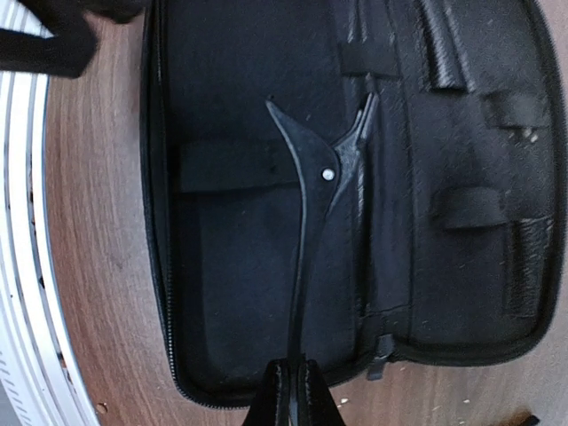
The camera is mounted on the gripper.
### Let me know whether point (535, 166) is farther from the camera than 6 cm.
yes

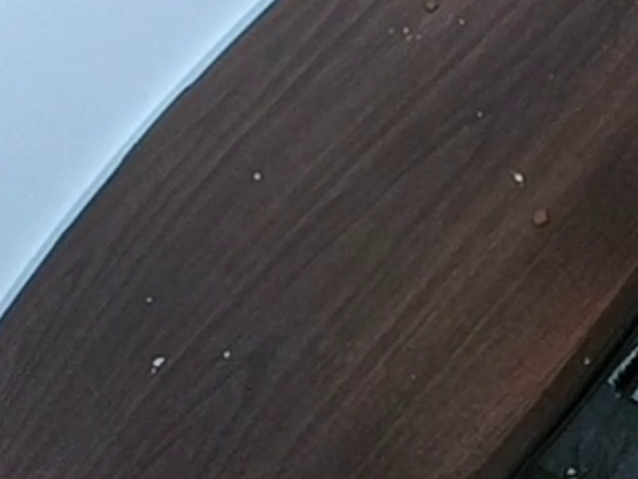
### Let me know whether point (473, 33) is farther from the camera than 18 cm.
yes

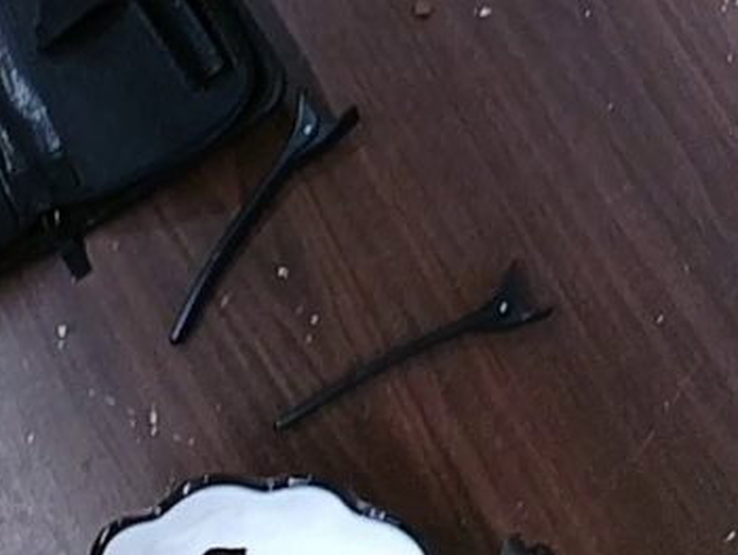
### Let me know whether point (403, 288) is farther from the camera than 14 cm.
yes

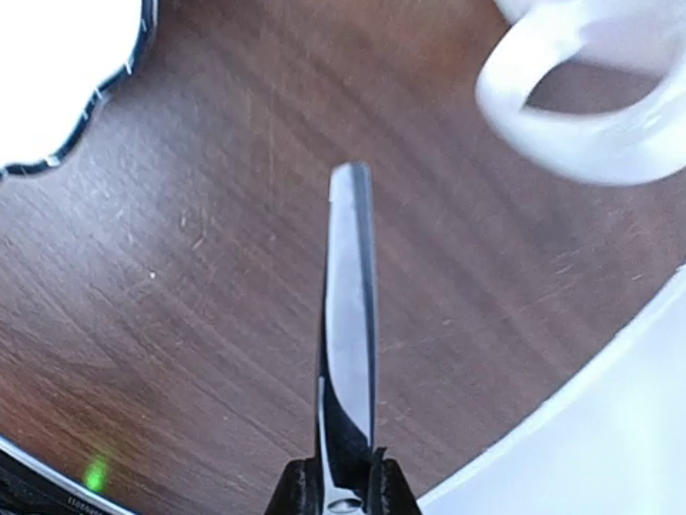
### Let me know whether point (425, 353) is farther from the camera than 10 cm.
yes

